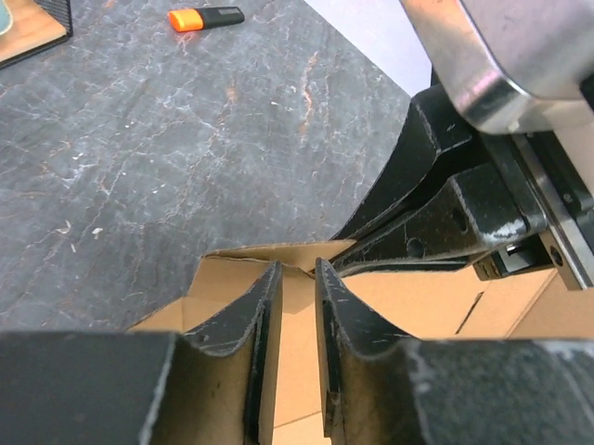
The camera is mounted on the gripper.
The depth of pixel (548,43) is 4.7 cm.
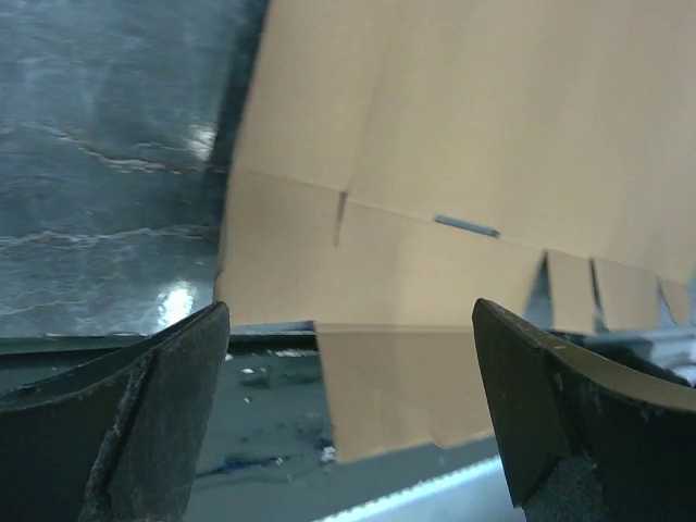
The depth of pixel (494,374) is 12.9 cm.
